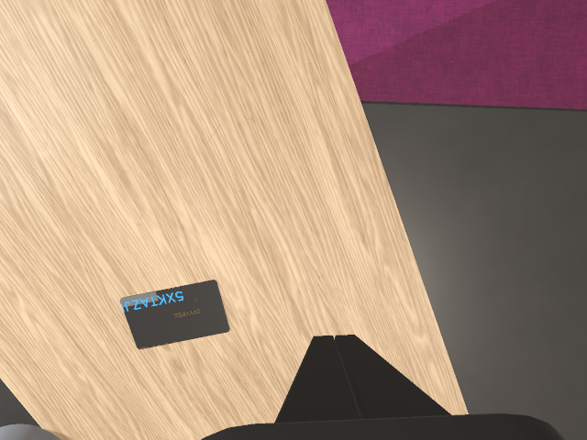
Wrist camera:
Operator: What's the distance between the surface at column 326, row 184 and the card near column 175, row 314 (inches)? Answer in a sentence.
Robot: The vector from the surface at column 326, row 184 to the card near column 175, row 314 has a length of 6.9 in.
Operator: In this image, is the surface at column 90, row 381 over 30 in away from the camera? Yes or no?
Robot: No.
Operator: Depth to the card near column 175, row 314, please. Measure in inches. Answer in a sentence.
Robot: The camera is separated from the card near column 175, row 314 by 13.2 in.
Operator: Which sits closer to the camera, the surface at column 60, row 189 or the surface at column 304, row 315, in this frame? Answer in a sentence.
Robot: For the surface at column 60, row 189 versus the surface at column 304, row 315, closer to the camera is the surface at column 60, row 189.
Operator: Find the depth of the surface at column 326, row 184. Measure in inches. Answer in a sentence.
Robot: The camera's distance to the surface at column 326, row 184 comes out to 12.2 in.
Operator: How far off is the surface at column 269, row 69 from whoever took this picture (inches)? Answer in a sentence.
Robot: The surface at column 269, row 69 has a depth from the camera of 11.0 in.
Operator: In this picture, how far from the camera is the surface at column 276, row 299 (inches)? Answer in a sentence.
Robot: Measured from the camera, the surface at column 276, row 299 is 13.3 in away.
